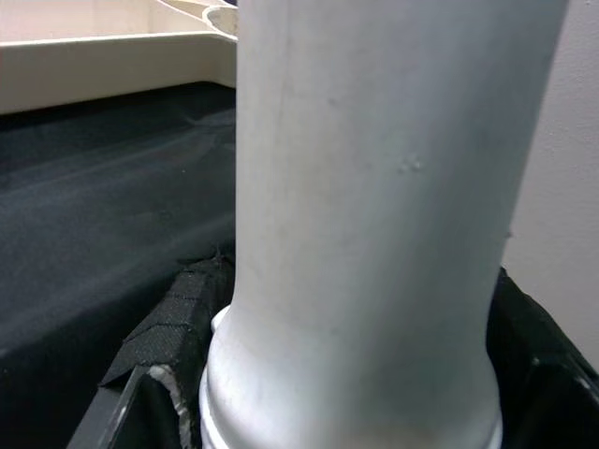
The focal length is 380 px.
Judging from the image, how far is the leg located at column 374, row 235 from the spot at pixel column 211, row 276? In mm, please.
Looks like 43 mm.
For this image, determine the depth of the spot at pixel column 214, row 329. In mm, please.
I'd estimate 70 mm.
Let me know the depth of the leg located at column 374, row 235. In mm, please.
That's 50 mm.
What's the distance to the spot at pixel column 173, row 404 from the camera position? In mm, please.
It's about 61 mm away.
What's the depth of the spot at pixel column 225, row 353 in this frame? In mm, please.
Somewhere near 65 mm.
